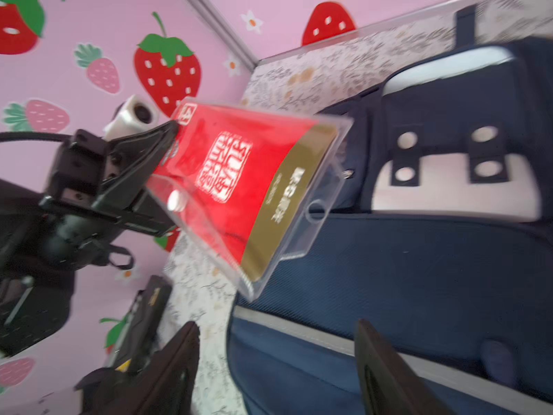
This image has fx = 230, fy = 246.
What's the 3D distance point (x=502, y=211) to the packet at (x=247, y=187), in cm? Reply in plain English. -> ~18.9 centimeters
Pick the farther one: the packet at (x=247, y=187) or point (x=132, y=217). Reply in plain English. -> Point (x=132, y=217) lies farther out.
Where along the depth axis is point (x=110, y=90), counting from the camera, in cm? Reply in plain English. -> Looks like 53.2 centimeters.
